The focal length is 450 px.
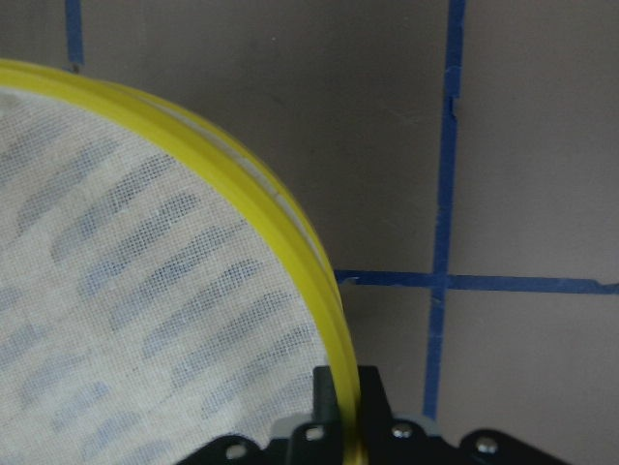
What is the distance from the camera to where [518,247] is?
0.964 ft

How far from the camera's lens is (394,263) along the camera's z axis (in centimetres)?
30.0

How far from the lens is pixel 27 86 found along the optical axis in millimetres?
118

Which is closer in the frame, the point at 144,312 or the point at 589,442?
the point at 144,312

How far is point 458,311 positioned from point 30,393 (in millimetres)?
246

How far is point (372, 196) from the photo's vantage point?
11.50 inches

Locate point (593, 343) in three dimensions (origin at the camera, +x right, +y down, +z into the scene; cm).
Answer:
(18.9, 7.8, 30.3)

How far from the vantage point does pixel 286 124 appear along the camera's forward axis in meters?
0.286

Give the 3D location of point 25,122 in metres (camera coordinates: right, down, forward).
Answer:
(-0.094, -0.035, 0.145)

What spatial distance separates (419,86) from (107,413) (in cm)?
24.1

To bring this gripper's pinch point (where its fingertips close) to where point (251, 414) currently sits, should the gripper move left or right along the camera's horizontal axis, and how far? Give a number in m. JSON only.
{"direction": "left", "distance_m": 0.036}

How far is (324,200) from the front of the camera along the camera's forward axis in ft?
0.964

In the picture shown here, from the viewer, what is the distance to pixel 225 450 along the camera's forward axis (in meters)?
0.104

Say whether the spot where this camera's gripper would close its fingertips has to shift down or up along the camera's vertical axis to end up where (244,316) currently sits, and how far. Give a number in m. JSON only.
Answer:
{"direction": "up", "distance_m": 0.028}

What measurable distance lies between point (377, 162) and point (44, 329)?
203 mm

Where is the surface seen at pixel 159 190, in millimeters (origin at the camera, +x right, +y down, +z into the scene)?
(-54, -14, 155)

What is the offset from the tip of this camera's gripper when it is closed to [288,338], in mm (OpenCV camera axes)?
(-21, -20, 5)

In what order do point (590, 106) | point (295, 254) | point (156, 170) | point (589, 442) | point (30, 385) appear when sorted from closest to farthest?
1. point (295, 254)
2. point (156, 170)
3. point (30, 385)
4. point (590, 106)
5. point (589, 442)

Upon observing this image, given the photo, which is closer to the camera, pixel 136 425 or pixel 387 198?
pixel 136 425

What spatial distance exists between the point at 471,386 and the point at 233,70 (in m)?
0.267

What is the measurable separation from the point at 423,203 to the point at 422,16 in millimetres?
114

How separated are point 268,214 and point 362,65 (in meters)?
0.188

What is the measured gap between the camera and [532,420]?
317mm

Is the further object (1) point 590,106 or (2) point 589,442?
(2) point 589,442

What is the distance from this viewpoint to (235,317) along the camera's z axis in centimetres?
16.7

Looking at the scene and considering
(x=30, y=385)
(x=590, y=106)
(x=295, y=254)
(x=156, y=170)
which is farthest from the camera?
(x=590, y=106)

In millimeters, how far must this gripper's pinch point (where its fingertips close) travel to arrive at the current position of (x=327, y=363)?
13
